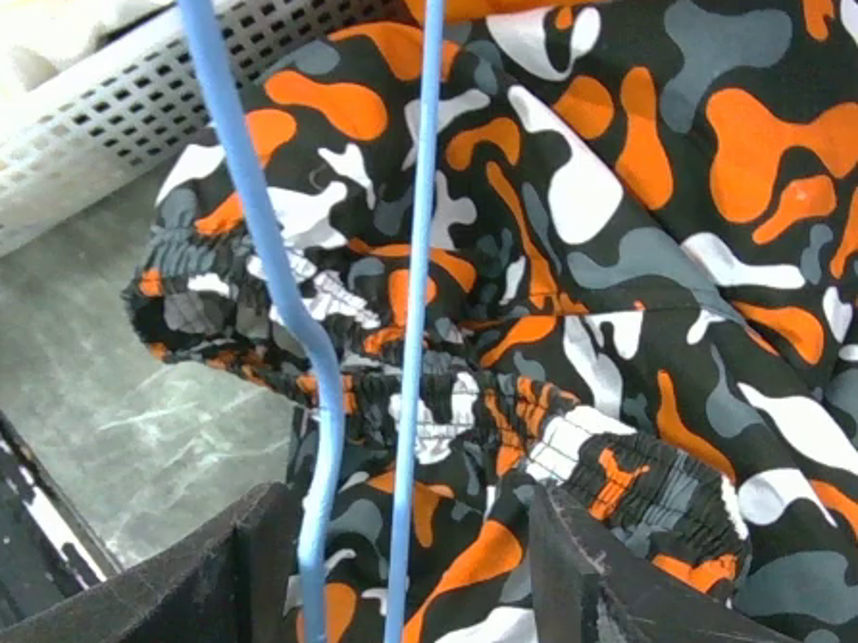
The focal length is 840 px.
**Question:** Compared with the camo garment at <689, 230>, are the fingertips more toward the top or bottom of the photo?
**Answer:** The fingertips are nearer the bottom of the photo than the camo garment at <689, 230>.

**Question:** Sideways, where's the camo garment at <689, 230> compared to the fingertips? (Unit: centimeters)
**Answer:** 9.8 centimeters right, more or less.

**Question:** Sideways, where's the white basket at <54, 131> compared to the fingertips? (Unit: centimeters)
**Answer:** 16.2 centimeters left, more or less.

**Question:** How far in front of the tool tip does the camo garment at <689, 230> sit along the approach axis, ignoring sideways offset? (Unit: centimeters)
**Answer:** About 16.8 centimeters along the axis.

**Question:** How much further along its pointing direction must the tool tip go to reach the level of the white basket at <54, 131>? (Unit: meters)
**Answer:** 0.235 meters more.

